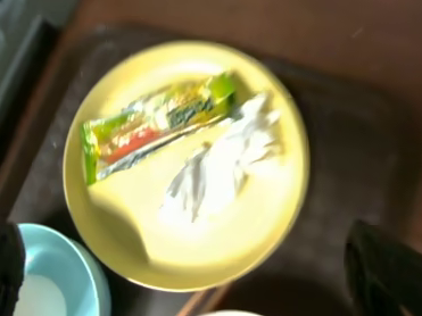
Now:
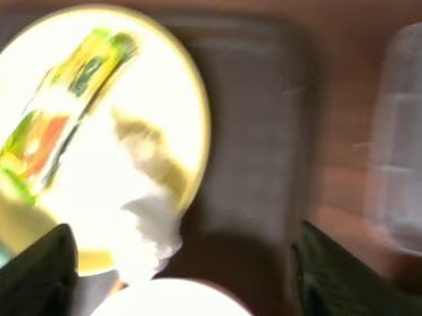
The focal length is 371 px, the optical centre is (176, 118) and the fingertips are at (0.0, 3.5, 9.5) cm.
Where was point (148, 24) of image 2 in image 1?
[262, 72]
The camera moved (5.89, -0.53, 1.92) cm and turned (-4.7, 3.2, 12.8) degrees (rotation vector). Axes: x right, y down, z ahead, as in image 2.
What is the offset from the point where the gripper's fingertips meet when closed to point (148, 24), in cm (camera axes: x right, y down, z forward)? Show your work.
Same point in image 1: (262, 72)
Lens distortion: small
Without the rotation = (262, 72) rotated by (4.7, -3.2, -12.8) degrees = (226, 26)
Disparity in x = 226 - 148 = 78 px
Pixels from centre = 226 - 176 = 50 px
Depth = (focal length × move right - pixels from centre × move ahead) / disparity = (371 × 5.89 - 50 × 1.92) / 78 = (2185.19 - 96) / 78 = 2089.19 / 78 = 26.8 cm
Right of the camera = (x - centre x) × depth / focal length = (148 - 176) × 26.8 / 371 = -2.0 cm
Down from the camera = (y - centre y) × depth / focal length = (24 - 118) × 26.8 / 371 = -6.8 cm
Offset = (right, down, depth) - fingertips = (-2.0, -6.8, 26.8) - (0.0, 3.5, 9.5) = (-2.0, -10.3, 17.3) cm
Would the fingertips close on that exact spot? no
